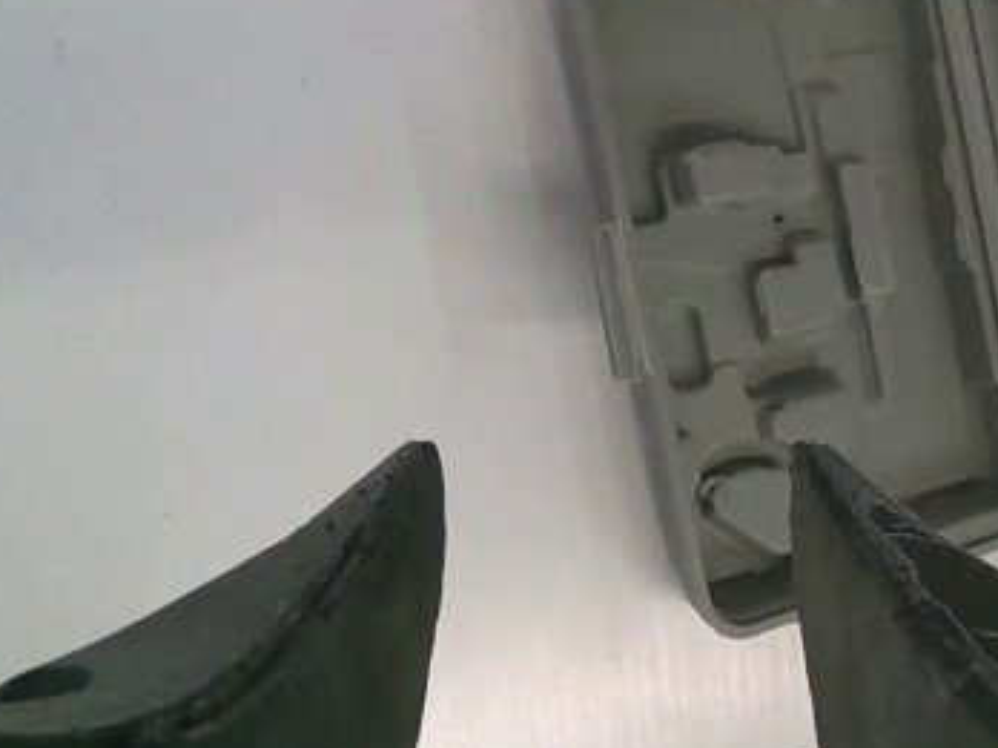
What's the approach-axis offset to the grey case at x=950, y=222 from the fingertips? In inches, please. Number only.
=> 6.7
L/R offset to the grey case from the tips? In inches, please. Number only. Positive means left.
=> -4.1
